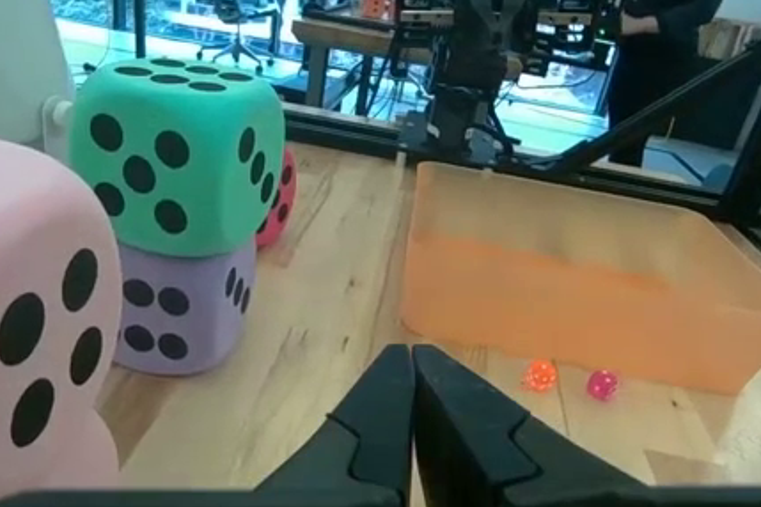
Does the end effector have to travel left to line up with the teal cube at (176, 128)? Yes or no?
yes
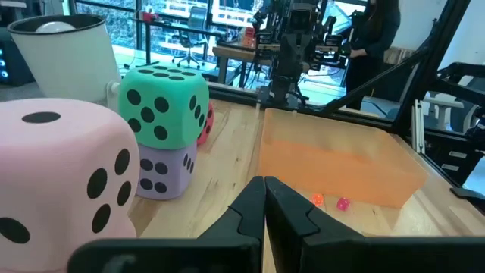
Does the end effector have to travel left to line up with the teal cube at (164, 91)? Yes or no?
yes
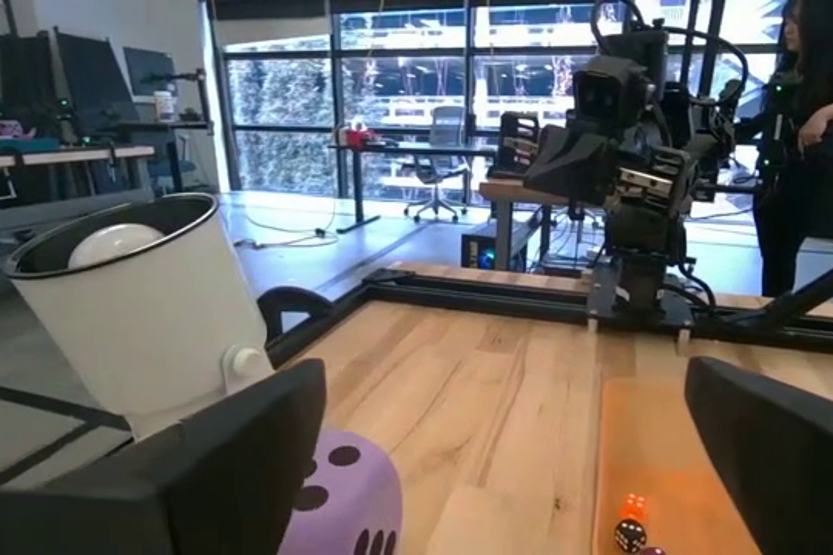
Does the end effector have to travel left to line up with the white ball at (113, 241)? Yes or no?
yes
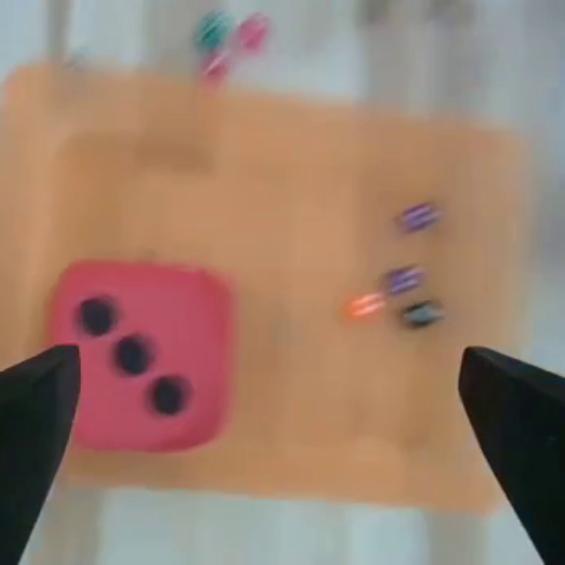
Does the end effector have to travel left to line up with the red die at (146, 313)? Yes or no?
yes
